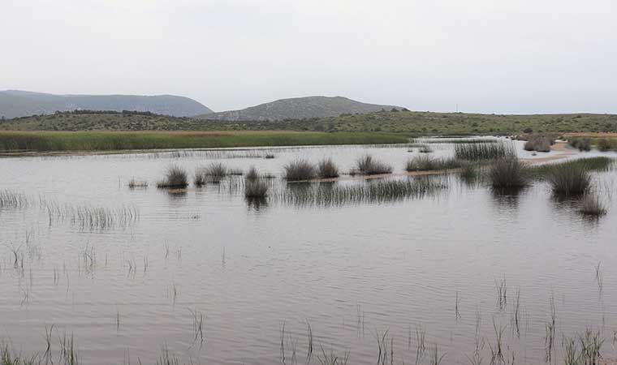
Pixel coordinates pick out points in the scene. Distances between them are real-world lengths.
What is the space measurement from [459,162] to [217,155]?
18711 millimetres

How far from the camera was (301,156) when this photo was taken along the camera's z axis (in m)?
43.4

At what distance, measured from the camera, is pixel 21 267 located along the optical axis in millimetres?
11727

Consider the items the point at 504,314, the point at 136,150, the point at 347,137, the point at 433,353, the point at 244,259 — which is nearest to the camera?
the point at 433,353

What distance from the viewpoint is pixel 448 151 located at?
47.3 meters

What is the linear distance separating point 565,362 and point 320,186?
18.5 metres

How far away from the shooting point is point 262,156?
44.4 m

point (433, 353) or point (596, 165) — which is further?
point (596, 165)

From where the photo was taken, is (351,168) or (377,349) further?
(351,168)

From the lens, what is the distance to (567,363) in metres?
6.80

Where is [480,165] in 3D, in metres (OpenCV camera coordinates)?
(8.42, -0.82, 32.34)

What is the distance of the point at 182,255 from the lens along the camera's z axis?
1285 cm

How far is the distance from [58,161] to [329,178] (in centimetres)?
2014

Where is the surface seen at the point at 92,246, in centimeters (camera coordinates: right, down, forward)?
(-443, 133, 1355)

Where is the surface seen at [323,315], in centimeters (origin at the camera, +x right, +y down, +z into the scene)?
(20, 177, 880)

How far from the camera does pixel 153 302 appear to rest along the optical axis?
9.49 m

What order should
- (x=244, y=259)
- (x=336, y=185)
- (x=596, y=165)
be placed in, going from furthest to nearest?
(x=596, y=165)
(x=336, y=185)
(x=244, y=259)

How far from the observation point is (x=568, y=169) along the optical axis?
2292 cm

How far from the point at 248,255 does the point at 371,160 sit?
1853 centimetres

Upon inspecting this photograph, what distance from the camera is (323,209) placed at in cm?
1917

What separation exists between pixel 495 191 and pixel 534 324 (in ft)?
51.0

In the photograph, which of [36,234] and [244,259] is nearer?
[244,259]

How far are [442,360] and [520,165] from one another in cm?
1977
